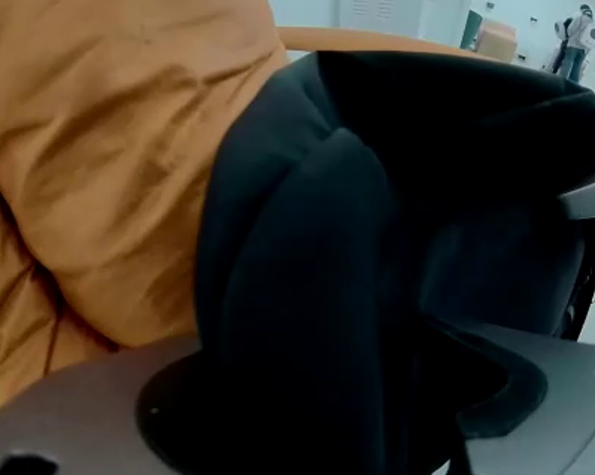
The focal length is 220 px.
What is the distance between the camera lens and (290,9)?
1.362 ft

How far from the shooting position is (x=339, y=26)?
0.566 meters

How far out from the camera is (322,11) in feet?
1.637

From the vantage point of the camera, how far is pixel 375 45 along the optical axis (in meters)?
0.281

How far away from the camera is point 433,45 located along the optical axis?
0.816 feet

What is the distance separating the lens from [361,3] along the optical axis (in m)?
0.466

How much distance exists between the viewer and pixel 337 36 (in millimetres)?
310

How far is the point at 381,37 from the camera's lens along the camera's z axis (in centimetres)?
28.2

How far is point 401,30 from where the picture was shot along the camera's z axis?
47.3 centimetres
